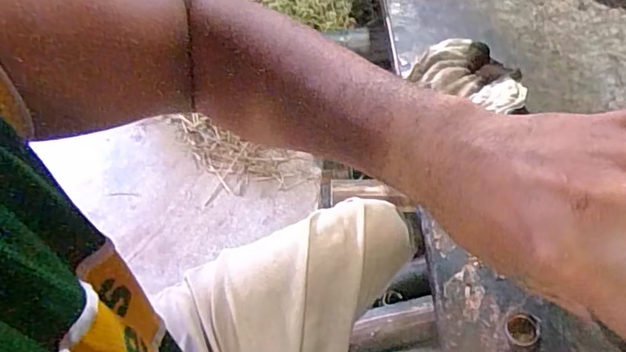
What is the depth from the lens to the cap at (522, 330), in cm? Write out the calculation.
Edge pixels: (505, 330), (540, 330)
Real size parallel to the image plane ≈ 3.5 cm
Apparent size = 540 - 505 = 35 px
Focal length ≈ 540 px
Distance = focal length × real size / apparent size = 540 × 3.5 / 35 = 54.0 cm
